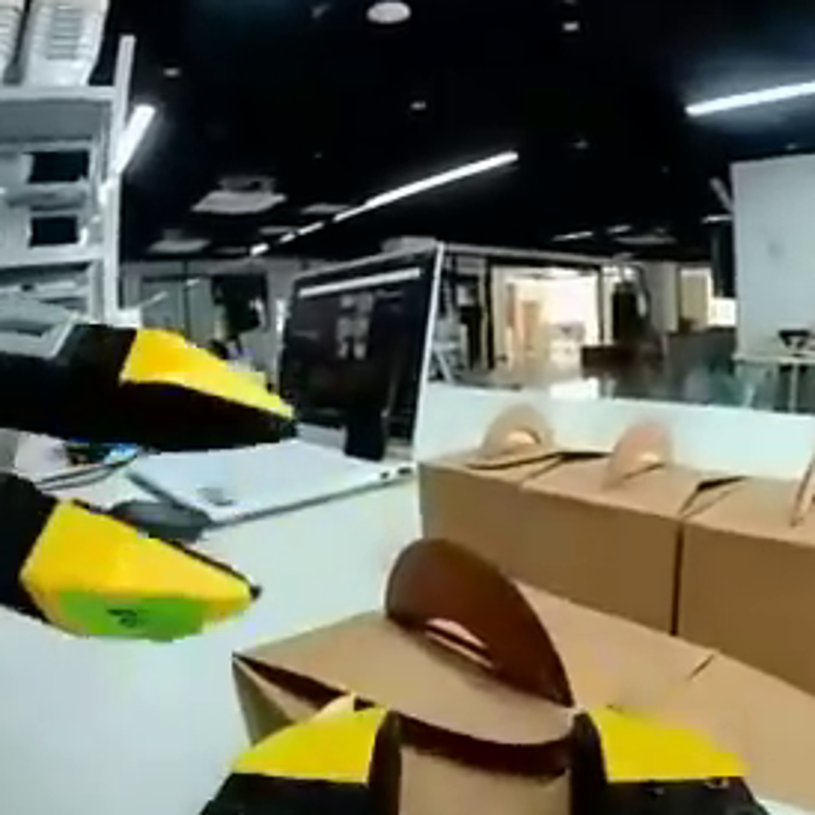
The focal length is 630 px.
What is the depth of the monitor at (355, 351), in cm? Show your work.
Actual size ~ 23.8 cm
Edges: (342, 443), (368, 260)
Apparent size = sqrt((368 - 342)**2 + (443 - 260)**2) = 185 px
Distance from the camera = focal length * actual size / apparent size = 630 * 23.8 / 185 = 81.0 cm
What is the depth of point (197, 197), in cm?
494.4
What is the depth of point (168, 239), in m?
5.117
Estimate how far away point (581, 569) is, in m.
0.312
